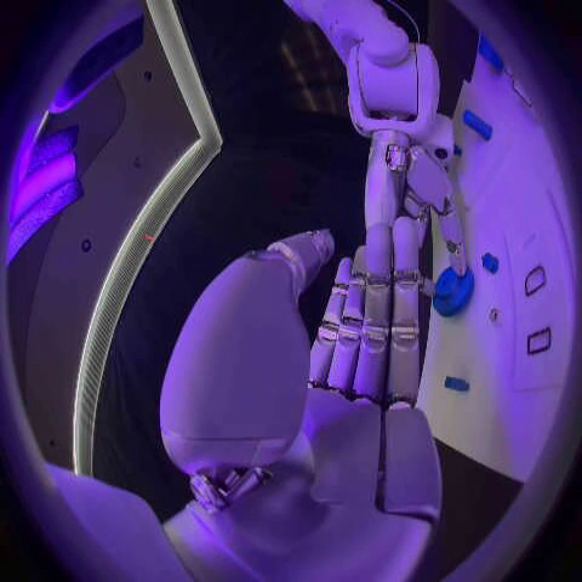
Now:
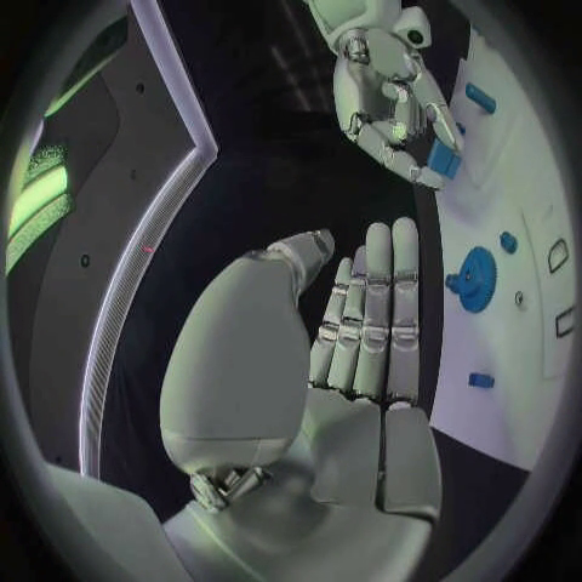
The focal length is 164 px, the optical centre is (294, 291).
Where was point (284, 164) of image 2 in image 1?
[287, 162]
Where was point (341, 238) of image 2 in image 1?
[340, 238]
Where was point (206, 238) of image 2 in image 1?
[207, 230]
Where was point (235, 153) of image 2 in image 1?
[239, 147]
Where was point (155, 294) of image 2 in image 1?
[155, 282]
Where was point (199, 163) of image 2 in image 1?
[203, 154]
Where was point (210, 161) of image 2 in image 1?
[214, 153]
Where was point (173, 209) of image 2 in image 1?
[176, 198]
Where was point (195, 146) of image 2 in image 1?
[200, 137]
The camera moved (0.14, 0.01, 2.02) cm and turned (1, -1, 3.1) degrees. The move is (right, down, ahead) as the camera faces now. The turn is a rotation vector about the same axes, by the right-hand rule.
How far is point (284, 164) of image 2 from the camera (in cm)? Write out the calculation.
Same point in image 1: (287, 162)
Lens distortion: too large to triangulate
Depth by eye ≈ 95.4 cm
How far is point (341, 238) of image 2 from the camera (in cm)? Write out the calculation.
Same point in image 1: (340, 238)
Lens distortion: too large to triangulate
Depth by eye ≈ 71.5 cm
